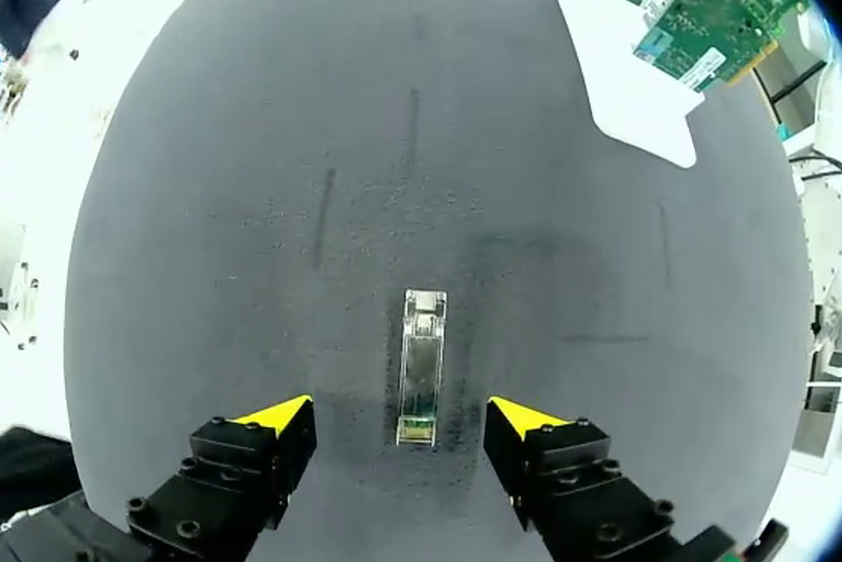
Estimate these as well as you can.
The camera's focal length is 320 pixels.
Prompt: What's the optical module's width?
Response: 1.5 centimetres.

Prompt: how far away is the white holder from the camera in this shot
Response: 13.3 centimetres.

